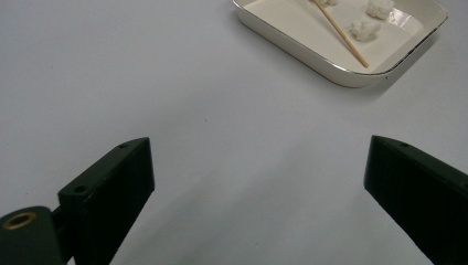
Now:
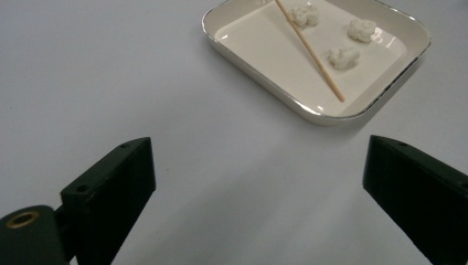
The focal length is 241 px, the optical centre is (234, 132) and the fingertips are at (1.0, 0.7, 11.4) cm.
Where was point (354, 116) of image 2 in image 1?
[381, 74]
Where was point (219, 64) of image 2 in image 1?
[246, 35]
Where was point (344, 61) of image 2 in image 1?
[366, 32]
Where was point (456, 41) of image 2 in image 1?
out of view
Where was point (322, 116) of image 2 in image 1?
[351, 72]
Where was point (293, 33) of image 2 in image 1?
[316, 10]
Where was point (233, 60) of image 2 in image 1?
[262, 29]
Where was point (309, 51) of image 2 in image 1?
[332, 25]
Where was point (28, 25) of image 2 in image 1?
out of view
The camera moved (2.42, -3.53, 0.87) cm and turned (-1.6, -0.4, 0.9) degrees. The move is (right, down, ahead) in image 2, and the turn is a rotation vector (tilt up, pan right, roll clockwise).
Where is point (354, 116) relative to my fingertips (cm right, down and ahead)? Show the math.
Same point in image 1: (381, 74)
Lens distortion: small
Corrected for the turn = (381, 74) rotated by (1.6, 0.4, -0.9) degrees = (383, 64)
Shift in y = 64 - 116 = -52 px
Pixels from centre = 64 - 132 = -68 px
Depth = (focal length * move down - pixels from centre * move ahead) / shift = (241 * (-3.53) - (-68) * 0.87) / (-52) = (-850.73 - (-59.16)) / (-52) = -791.57 / (-52) = 15.2 cm
Right of the camera = (x - centre x) * depth / focal length = (354 - 234) * 15.2 / 241 = 7.6 cm
Down from the camera = (y - centre y) * depth / focal length = (116 - 132) * 15.2 / 241 = -1.0 cm
Offset = (right, down, depth) - fingertips = (7.6, -1.0, 15.2) - (1.0, 0.7, 11.4) = (6.6, -1.7, 3.8) cm
Between the fingers? no
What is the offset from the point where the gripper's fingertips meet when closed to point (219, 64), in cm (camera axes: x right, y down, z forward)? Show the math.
Same point in image 1: (246, 35)
Lens distortion: small
Corrected for the turn = (246, 35) rotated by (1.6, 0.4, -0.9) degrees = (246, 27)
Shift in y = 27 - 64 = -37 px
Pixels from centre = 27 - 132 = -105 px
Depth = (focal length * move down - pixels from centre * move ahead) / shift = (241 * (-3.53) - (-105) * 0.87) / (-37) = (-850.73 - (-91.35)) / (-37) = -759.38 / (-37) = 20.5 cm
Right of the camera = (x - centre x) * depth / focal length = (219 - 234) * 20.5 / 241 = -1.3 cm
Down from the camera = (y - centre y) * depth / focal length = (64 - 132) * 20.5 / 241 = -5.8 cm
Offset = (right, down, depth) - fingertips = (-1.3, -5.8, 20.5) - (1.0, 0.7, 11.4) = (-2.3, -6.5, 9.1) cm
Between the fingers? no
